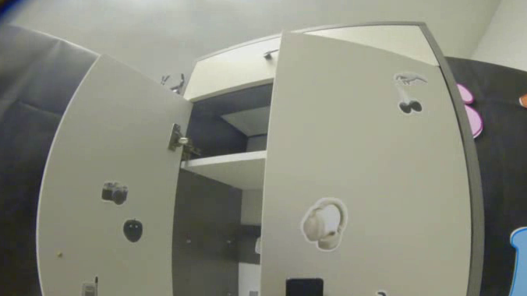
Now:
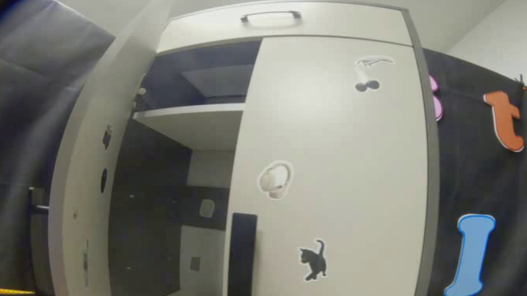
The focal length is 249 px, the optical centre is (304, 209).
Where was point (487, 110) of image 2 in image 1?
[525, 114]
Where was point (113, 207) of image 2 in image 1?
[171, 253]
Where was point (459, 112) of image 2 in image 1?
[498, 121]
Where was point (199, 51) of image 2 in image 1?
[233, 96]
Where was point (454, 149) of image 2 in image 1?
[500, 162]
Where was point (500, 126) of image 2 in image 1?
out of view
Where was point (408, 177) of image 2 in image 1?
[455, 211]
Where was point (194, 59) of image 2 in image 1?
[229, 103]
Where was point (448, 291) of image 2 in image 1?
out of view
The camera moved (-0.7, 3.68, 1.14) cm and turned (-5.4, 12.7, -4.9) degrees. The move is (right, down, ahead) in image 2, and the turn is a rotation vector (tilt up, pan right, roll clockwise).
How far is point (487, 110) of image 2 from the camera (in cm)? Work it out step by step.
Same point in image 1: (525, 114)
Lens distortion: too large to triangulate
Estimated depth ≈ 63.7 cm
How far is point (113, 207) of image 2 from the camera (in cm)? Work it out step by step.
Same point in image 1: (171, 253)
Lens distortion: too large to triangulate
Estimated depth ≈ 35.7 cm
